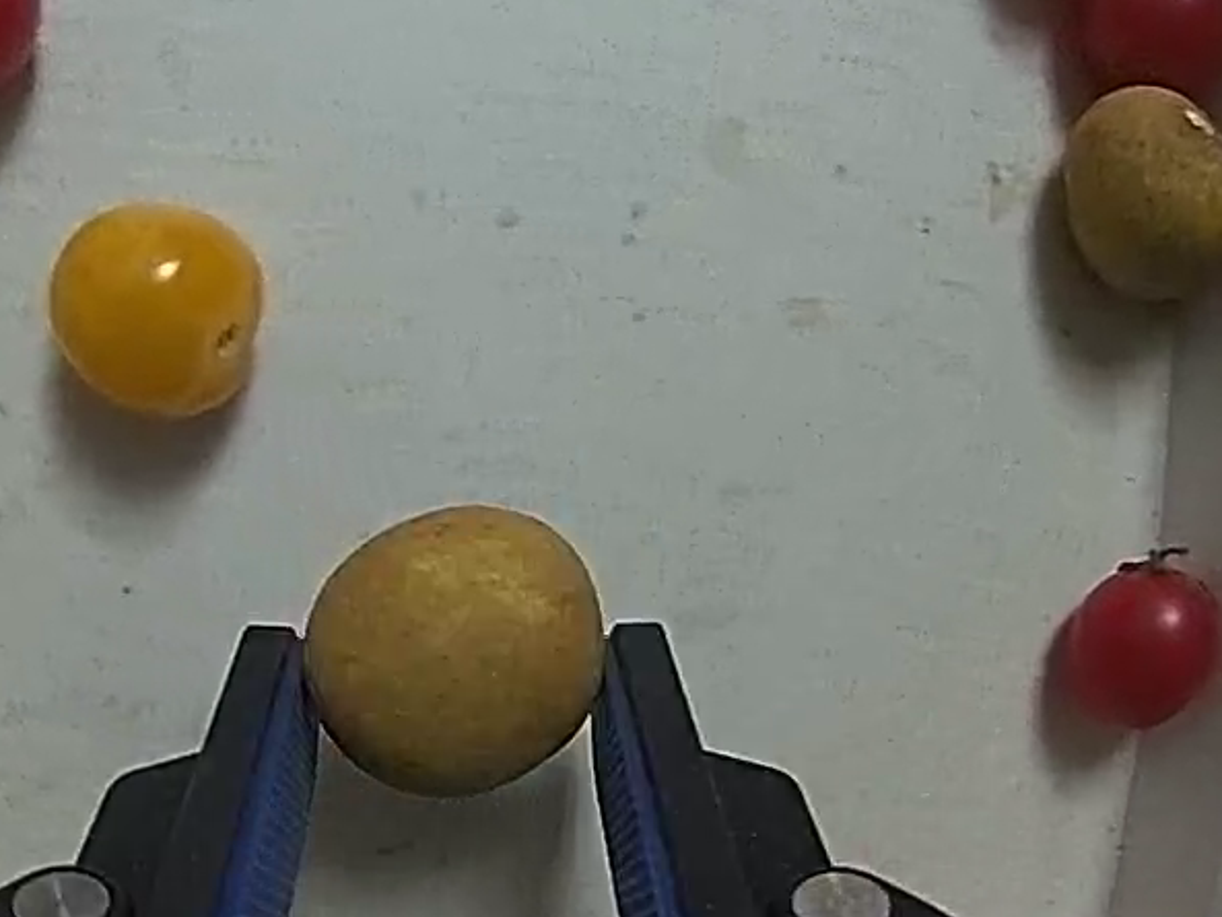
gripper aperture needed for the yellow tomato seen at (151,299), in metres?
around 0.021m
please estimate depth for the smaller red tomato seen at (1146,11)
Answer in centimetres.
around 14.3cm
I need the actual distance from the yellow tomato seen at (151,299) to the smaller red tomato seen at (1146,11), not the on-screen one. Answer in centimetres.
around 12.7cm
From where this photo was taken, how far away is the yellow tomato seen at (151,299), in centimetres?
around 12.4cm
